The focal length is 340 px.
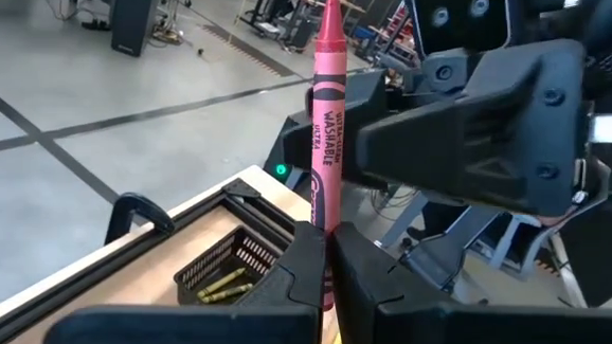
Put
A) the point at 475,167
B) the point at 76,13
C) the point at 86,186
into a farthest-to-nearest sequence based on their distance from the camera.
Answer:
the point at 76,13 > the point at 86,186 > the point at 475,167

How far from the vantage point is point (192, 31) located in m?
4.488

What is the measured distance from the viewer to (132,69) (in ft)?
9.650

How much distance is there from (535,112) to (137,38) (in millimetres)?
3573

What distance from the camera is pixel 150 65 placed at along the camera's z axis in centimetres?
315.0

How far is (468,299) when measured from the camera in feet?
7.468

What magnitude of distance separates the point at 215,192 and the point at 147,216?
15.5cm

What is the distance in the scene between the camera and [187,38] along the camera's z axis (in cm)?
423.0

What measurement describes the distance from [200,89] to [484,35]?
329.3 cm

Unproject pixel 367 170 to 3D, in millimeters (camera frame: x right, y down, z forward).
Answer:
(17, 0, 97)

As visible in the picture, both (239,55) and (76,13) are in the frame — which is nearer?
(76,13)

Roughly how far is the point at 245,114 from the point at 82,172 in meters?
1.646

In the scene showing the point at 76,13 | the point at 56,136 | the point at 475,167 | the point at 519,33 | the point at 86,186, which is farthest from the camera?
the point at 76,13

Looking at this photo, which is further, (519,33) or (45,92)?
(45,92)

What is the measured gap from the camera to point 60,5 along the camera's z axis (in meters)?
3.114

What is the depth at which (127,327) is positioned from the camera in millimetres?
33

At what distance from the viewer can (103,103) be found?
7.620 feet

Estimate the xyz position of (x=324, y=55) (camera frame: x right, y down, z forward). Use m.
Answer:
(0.005, -0.029, 0.085)

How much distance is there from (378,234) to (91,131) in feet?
6.360

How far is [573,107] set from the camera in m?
0.112

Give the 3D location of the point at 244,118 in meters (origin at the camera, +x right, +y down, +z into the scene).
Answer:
(-0.563, -0.489, 3.112)

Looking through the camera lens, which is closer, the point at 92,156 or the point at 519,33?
the point at 519,33

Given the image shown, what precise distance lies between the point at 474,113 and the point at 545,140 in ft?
0.100
